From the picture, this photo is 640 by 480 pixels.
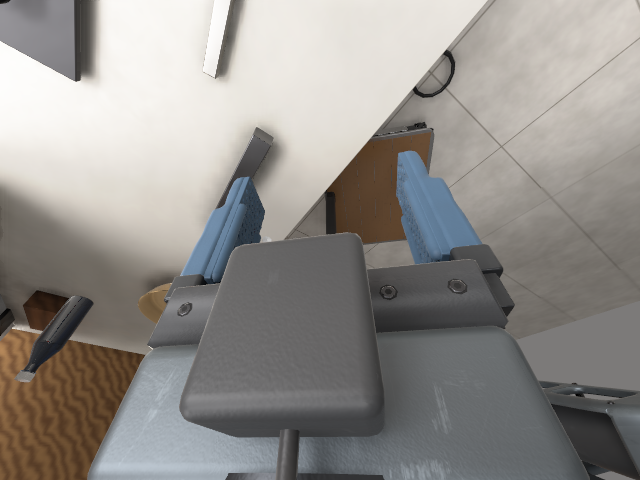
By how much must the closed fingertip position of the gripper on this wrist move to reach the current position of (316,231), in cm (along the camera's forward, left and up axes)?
(170.7, 2.9, 2.9)

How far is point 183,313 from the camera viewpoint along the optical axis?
75 mm

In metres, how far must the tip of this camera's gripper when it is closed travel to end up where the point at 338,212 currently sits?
1.40

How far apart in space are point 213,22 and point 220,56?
0.03 meters

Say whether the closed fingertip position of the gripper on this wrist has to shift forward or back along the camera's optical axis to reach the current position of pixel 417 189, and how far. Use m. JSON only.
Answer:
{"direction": "back", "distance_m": 0.041}

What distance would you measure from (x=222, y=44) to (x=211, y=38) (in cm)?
1.3

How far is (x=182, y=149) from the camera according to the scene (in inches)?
16.10

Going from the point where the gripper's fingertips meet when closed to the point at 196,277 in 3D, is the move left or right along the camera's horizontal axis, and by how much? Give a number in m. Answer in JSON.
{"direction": "left", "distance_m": 0.051}

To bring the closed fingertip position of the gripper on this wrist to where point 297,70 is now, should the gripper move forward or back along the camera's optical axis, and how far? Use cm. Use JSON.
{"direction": "forward", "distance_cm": 17.4}

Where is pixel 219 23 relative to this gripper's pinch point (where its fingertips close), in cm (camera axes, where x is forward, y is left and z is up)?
(13.0, 11.7, 21.2)

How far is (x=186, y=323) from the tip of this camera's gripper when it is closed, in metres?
0.11

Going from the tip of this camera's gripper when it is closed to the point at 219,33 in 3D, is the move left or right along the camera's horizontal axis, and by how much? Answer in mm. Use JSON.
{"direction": "left", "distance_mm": 120}

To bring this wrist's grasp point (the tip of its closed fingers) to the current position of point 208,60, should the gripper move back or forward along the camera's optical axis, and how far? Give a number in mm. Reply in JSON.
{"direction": "forward", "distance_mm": 156}

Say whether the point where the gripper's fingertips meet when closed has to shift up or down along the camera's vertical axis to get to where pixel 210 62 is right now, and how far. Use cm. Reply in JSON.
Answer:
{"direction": "up", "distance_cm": 18.7}

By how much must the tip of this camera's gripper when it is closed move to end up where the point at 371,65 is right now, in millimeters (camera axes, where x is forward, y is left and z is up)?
(169, -63, 191)

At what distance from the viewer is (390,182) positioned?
1.39m

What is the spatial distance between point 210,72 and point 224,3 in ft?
0.24

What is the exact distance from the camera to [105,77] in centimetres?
33.7

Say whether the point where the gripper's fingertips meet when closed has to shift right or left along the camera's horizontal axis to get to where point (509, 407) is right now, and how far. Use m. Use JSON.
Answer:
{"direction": "right", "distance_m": 0.032}

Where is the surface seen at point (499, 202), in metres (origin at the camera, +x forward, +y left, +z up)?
(1.650, -1.181, 0.247)
